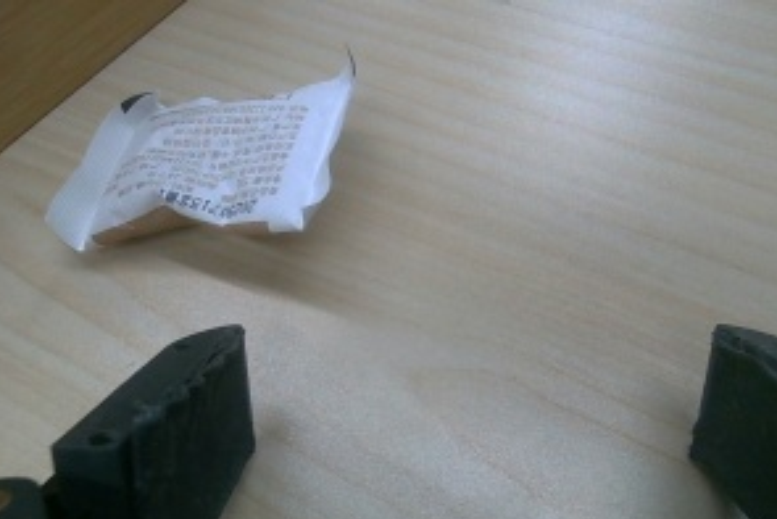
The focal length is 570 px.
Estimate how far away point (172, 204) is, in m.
0.110
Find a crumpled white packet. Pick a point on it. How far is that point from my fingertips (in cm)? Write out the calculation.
Where the fingertips would meet: at (465, 349), depth ≈ 11.2 cm
Crumpled white packet: at (206, 164), depth ≈ 11.6 cm
Ahead = object depth - fingertip depth = 11.6 - 11.2 = 0.4 cm
Right of the fingertips ≈ -5.2 cm
Down from the fingertips ≈ -3.7 cm
Distance = √(ahead² + right² + down²) = √(0.4² + (-5.2)² + (-3.7)²) = 6.4 cm
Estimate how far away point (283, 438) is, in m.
0.105
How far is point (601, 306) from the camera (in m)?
0.119
